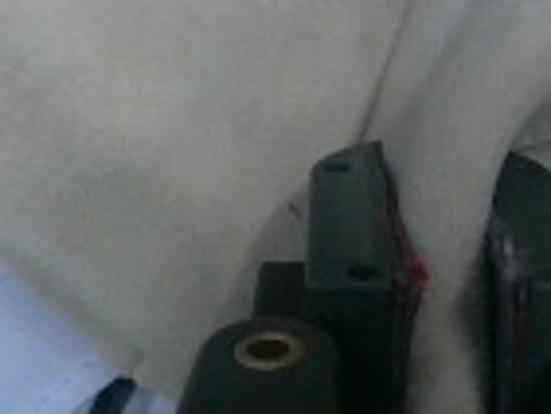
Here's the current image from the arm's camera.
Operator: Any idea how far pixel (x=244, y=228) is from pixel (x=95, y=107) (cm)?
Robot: About 2.5 cm.
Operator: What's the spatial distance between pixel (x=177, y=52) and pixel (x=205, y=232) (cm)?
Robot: About 2.5 cm.
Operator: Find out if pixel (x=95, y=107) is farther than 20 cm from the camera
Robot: Nope.
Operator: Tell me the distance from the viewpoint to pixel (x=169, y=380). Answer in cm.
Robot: About 10.7 cm.
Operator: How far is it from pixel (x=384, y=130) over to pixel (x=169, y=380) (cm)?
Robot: About 4.1 cm.
